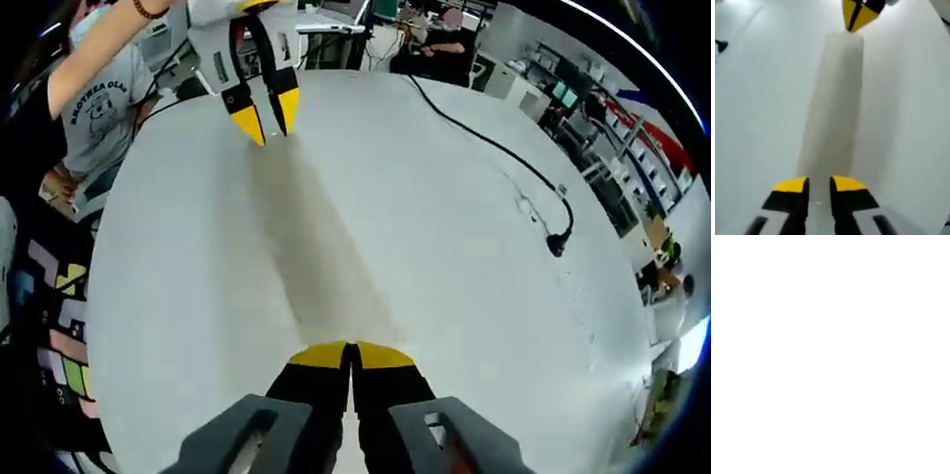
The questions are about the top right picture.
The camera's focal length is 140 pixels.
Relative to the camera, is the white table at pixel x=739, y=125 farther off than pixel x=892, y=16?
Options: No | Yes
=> No
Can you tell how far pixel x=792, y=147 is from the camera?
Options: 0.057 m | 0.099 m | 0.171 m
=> 0.171 m
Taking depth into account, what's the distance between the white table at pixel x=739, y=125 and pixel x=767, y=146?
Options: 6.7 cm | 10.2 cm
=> 6.7 cm
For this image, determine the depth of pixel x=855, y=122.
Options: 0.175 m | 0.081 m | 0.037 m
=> 0.175 m
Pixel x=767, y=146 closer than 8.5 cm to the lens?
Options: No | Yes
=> No
